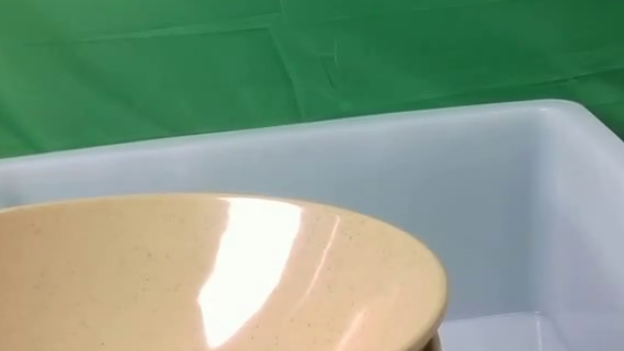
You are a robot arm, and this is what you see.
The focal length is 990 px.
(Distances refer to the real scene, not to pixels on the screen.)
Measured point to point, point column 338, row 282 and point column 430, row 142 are 13 inches apart.
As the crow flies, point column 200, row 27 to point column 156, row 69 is 2 inches.
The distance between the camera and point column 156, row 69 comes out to 31 inches.
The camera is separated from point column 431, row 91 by 31 inches.
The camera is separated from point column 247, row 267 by 17 inches.
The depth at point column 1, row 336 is 17 inches.
